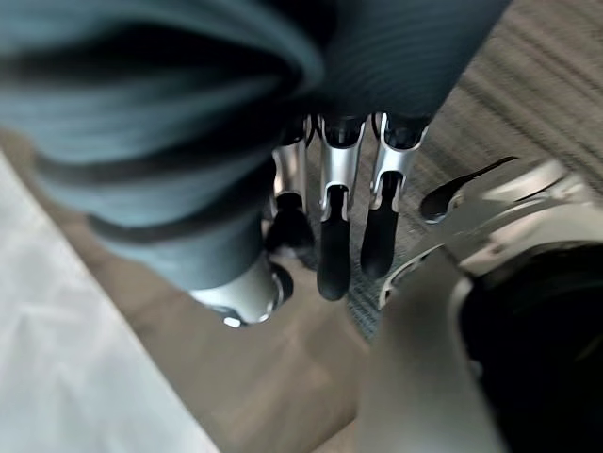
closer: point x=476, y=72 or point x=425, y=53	Point x=425, y=53.
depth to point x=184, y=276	0.077 m.
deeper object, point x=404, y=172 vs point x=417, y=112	Point x=404, y=172.
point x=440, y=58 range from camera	0.066 m.
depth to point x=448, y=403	0.104 m.
